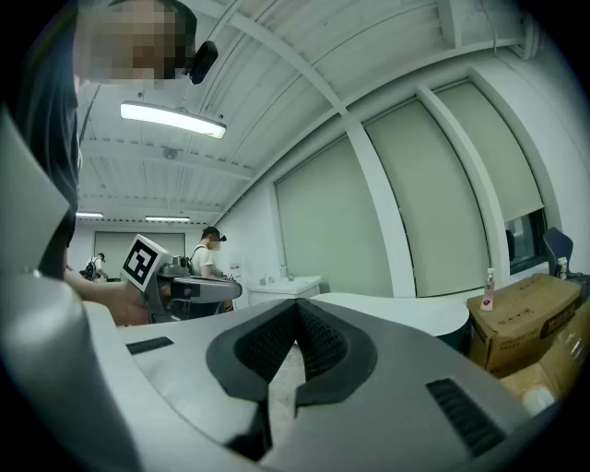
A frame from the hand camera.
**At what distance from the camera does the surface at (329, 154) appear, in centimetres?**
Roughly 178.2 centimetres.

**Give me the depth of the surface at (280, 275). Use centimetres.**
Around 220.6 centimetres.

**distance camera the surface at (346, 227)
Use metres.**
About 1.633 metres from the camera.

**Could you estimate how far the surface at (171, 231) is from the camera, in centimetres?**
About 416.1 centimetres from the camera.

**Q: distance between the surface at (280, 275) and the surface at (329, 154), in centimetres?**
Approximately 198.7 centimetres.

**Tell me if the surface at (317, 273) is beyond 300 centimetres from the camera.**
No

